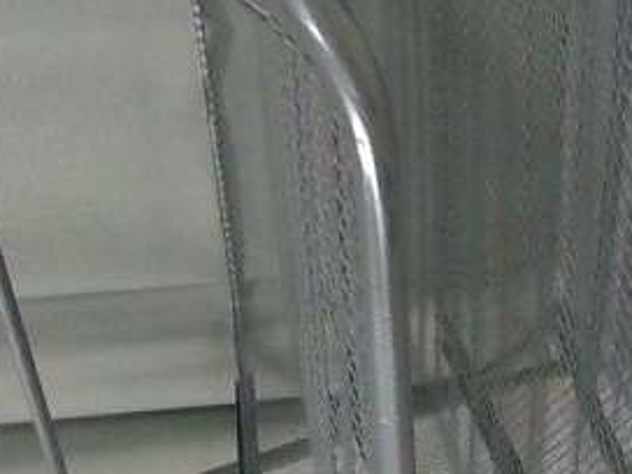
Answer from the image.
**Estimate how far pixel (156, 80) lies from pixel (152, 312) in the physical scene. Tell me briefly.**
I'd say 12.5 cm.

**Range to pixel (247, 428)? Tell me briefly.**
Roughly 43.8 cm.

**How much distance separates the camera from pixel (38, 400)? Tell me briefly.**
I'd say 34.9 cm.

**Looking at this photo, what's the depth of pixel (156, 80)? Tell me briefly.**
Maybe 44.3 cm.

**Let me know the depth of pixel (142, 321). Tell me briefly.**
It's 49.5 cm away.

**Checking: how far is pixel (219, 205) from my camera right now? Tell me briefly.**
Somewhere near 47.4 cm.

